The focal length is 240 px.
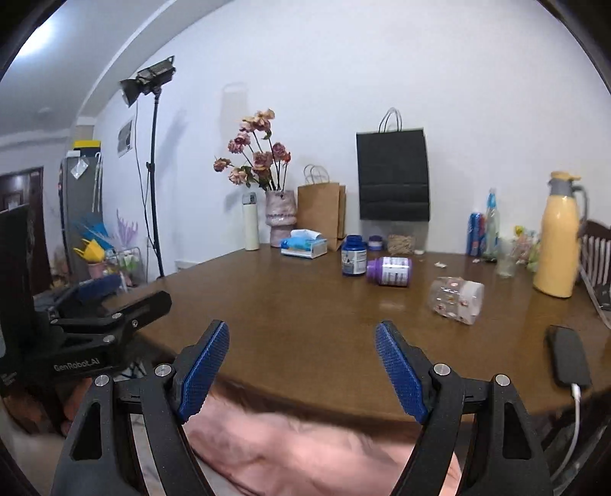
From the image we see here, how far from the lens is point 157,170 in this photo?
4.487 feet

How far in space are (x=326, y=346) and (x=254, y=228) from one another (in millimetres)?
709

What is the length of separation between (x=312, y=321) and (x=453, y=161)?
2.647 ft

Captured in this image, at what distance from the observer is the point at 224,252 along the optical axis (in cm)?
125.9

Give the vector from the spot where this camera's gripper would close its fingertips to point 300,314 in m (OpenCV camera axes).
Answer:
(-0.004, 0.060, 0.269)

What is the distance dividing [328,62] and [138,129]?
1633 millimetres

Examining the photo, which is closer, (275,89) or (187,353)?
(187,353)

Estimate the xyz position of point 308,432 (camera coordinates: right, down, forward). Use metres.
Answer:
(0.008, 0.211, 0.228)

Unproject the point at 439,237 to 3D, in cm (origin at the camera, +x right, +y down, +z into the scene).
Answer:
(54.0, -8.0, 80.7)

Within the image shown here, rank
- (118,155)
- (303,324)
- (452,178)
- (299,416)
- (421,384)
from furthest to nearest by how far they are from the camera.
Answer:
(118,155)
(452,178)
(303,324)
(299,416)
(421,384)

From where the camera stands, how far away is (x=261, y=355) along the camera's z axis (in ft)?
0.940

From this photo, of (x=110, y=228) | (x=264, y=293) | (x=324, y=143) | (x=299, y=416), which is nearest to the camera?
(x=299, y=416)

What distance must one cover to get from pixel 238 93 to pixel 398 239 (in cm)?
107.8

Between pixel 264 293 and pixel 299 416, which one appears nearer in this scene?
pixel 299 416

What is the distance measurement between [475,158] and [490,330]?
28.86 inches

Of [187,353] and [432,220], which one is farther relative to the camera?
[432,220]

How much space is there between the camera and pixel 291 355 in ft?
0.945

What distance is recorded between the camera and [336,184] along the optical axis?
0.858 metres

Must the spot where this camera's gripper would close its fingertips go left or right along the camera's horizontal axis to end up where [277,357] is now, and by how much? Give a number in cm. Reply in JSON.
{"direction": "left", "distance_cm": 3.2}

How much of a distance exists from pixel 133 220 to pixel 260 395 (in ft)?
6.722

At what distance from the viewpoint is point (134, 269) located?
162.6cm

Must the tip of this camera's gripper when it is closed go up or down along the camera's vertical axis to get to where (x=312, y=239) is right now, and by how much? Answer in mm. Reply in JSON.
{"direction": "up", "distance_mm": 101}

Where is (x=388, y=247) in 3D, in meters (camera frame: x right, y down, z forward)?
(0.315, -0.040, 0.818)

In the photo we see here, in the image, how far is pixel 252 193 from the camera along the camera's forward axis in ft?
2.948

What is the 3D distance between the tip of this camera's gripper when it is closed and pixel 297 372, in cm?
15.8

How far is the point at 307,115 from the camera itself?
2.924 feet

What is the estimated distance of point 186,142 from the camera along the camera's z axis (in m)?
1.204
